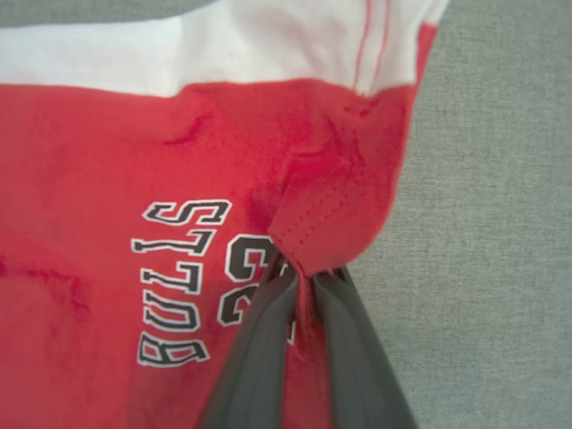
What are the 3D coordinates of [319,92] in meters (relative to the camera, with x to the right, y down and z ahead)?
(0.014, -0.053, 0.127)

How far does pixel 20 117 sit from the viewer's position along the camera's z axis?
4.80 inches

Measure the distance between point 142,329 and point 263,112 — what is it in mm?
109

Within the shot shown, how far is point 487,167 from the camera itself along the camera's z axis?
0.435 ft

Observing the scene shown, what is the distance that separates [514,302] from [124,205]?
185 millimetres

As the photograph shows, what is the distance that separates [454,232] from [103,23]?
17.9 centimetres

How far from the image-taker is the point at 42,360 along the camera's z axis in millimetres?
129

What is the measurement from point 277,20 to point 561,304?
190mm

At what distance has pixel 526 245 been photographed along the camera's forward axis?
0.443 ft

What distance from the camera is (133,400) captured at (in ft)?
0.42

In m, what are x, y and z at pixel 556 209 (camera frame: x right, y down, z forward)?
(0.131, -0.002, 0.136)

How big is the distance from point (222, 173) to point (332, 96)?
0.192 feet

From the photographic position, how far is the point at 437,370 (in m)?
0.14

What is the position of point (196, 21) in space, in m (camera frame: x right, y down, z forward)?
(-0.038, -0.082, 0.123)

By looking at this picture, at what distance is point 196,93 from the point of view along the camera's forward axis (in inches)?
4.98

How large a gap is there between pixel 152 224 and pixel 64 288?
1.93 inches

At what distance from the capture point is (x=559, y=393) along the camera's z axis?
5.61 inches

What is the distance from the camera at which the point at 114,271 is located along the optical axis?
0.424 feet
